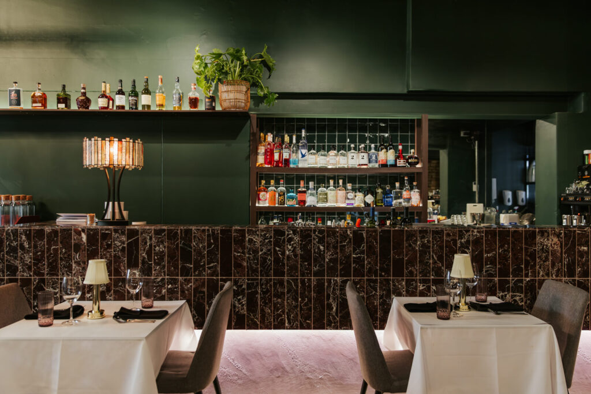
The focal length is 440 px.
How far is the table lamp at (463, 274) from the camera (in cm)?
231.4
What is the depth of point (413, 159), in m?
4.398
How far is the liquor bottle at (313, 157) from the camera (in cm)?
443.4
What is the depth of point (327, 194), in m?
4.520
